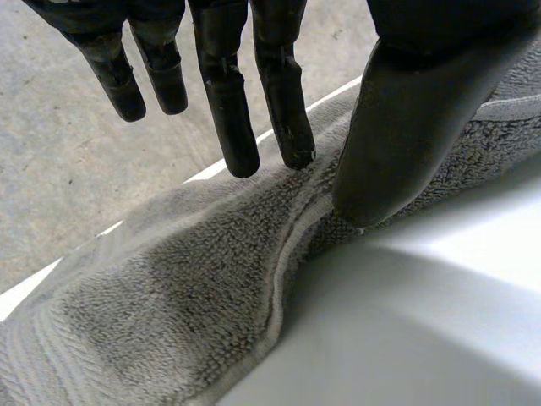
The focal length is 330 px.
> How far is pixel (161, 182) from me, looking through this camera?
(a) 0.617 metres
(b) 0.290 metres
(a) 0.617 metres
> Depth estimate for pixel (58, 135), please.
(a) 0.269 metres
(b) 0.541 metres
(b) 0.541 metres
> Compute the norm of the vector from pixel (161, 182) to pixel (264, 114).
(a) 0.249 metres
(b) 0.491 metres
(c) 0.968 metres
(a) 0.249 metres
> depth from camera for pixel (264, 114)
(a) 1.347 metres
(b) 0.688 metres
(b) 0.688 metres
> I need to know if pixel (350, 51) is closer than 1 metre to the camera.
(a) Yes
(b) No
(a) Yes
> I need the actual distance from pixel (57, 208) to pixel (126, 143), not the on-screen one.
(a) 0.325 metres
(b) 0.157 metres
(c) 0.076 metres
(b) 0.157 metres
